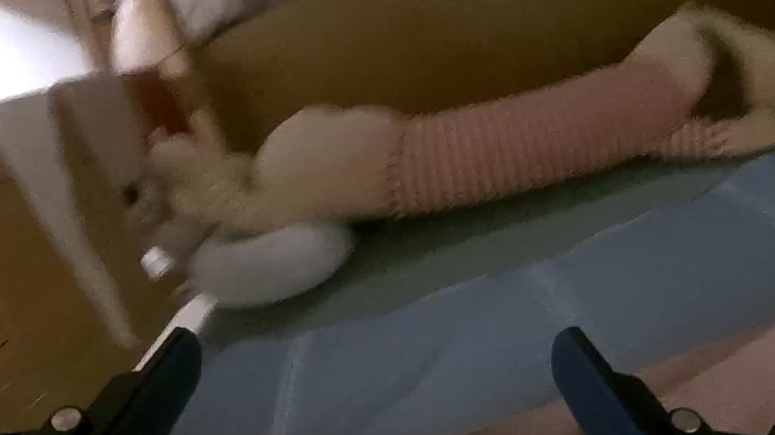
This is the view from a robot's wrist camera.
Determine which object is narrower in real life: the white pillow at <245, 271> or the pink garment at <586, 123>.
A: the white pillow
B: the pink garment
A
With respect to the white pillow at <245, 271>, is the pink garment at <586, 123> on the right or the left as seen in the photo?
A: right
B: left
A
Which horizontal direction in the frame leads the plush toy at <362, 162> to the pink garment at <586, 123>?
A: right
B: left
A
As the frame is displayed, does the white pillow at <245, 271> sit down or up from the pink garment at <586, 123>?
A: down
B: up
A
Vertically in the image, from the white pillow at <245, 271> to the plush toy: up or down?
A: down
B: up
B
